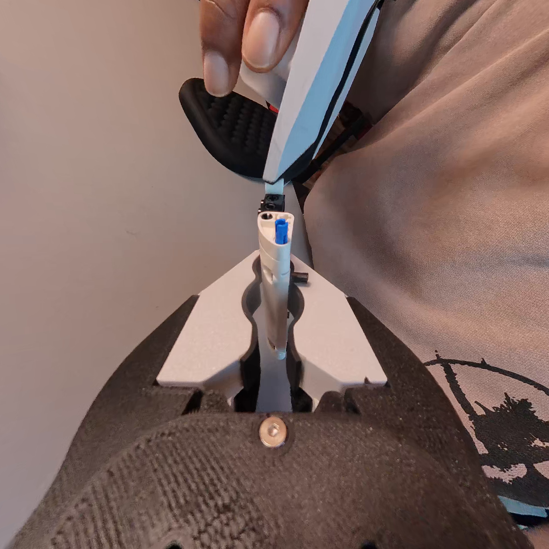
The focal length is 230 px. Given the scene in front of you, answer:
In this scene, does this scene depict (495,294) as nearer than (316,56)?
No

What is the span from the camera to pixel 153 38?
26.8cm

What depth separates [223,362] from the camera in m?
0.069

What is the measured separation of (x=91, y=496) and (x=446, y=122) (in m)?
0.302

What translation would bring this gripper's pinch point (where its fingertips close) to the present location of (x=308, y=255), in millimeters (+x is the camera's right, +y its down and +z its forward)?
(43, -9, 138)

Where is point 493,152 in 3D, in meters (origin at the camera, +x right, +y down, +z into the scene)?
(0.174, -0.097, 0.183)

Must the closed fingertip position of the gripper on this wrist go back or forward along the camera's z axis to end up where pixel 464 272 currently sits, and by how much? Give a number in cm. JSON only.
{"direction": "forward", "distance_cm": 3.1}

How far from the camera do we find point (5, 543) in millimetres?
79

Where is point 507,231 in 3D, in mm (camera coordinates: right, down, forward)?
(172, -32, 170)

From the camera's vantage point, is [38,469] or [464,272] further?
[464,272]

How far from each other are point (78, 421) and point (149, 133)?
216mm

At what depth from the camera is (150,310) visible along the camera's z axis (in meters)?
0.142

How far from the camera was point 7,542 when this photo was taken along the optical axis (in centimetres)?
8.0

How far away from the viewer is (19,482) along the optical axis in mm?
86

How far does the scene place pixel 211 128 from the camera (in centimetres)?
24.0

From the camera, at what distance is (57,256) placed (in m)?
0.123

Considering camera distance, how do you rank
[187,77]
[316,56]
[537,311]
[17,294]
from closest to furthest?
[316,56] → [17,294] → [537,311] → [187,77]

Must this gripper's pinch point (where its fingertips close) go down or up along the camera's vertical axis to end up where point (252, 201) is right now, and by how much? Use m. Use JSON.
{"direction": "up", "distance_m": 0.068}

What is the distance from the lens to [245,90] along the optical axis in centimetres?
37.6

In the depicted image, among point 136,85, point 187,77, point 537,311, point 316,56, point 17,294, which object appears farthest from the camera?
point 187,77

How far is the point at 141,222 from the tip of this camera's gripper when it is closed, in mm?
97

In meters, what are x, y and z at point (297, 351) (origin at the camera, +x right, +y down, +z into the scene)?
(0.007, 0.024, 0.073)

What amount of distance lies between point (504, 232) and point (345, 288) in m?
0.129

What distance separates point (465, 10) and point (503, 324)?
0.914 feet

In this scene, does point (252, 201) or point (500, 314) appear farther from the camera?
point (252, 201)

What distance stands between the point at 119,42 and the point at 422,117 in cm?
30.4

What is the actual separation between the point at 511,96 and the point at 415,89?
0.086m
